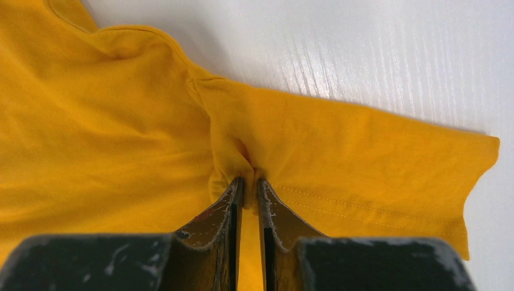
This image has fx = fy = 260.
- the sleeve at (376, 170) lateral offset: Right by 7 cm
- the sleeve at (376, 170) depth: 15 cm
